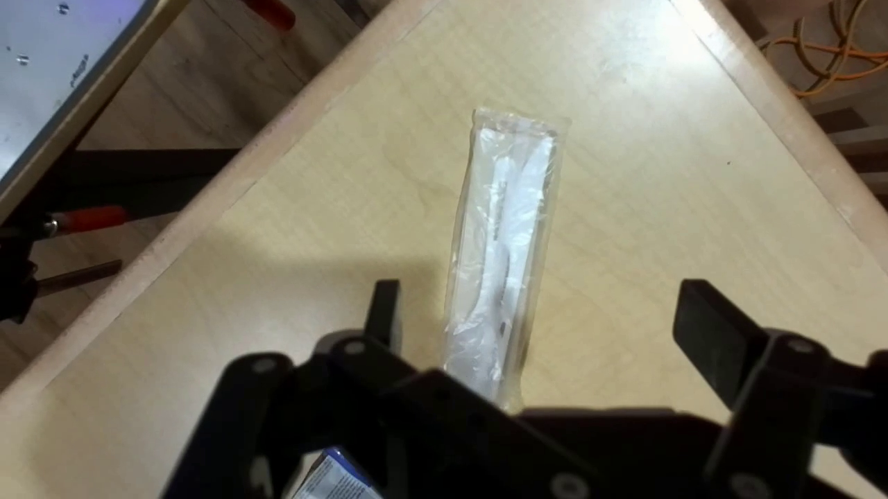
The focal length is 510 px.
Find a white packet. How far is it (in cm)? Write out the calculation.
Position in the image: (500, 264)
Opposite edges: (451, 251), (542, 266)
Span in pixels = sqrt((542 - 451)**2 + (266 - 251)**2) = 92 px
Real span ~ 5.7 cm
Depth = focal length * real span / span in pixels = 510 * 5.7 / 92 = 31.6 cm
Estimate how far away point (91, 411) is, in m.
0.367
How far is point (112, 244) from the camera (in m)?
1.194
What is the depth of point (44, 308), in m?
1.244
